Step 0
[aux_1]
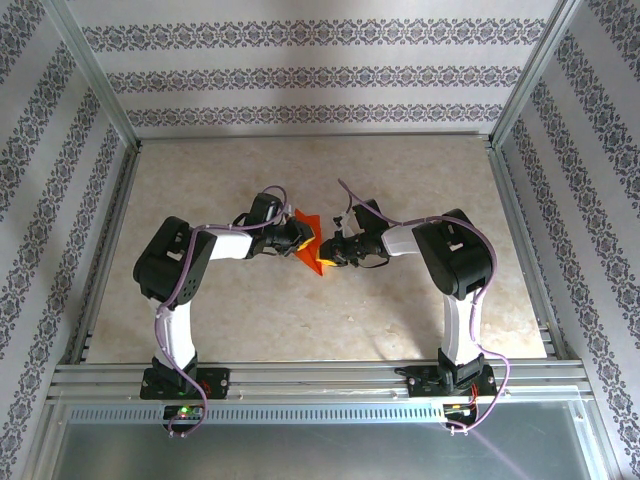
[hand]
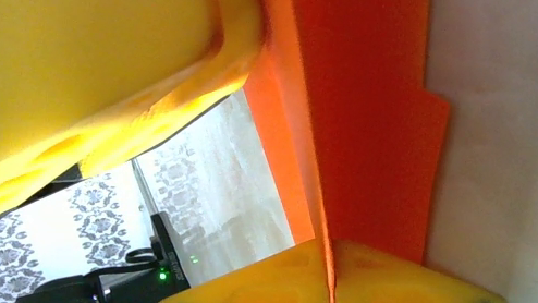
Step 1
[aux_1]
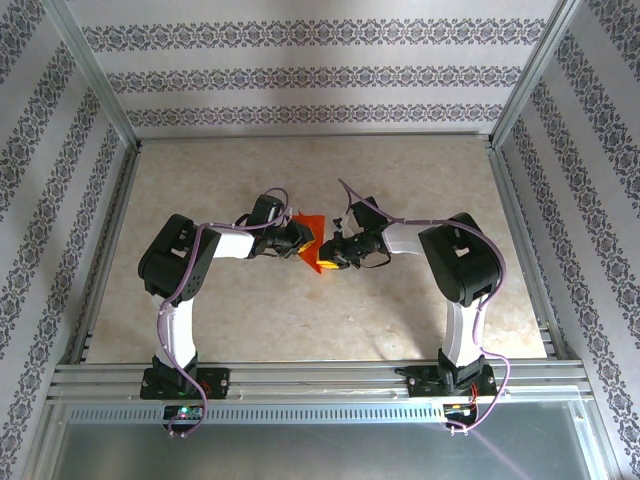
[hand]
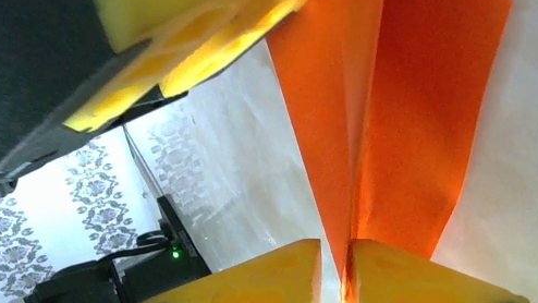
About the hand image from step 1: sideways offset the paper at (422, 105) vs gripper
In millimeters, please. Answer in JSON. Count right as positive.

{"right_mm": 16}

